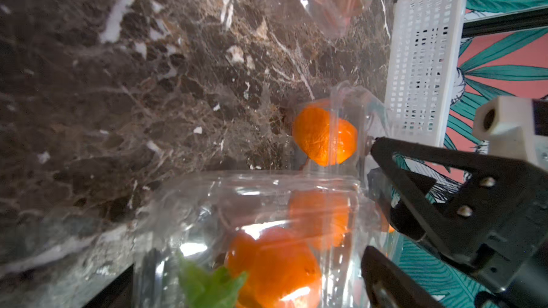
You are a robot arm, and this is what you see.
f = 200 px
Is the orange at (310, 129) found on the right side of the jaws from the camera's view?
yes
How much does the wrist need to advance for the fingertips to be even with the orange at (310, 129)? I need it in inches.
3.6 in
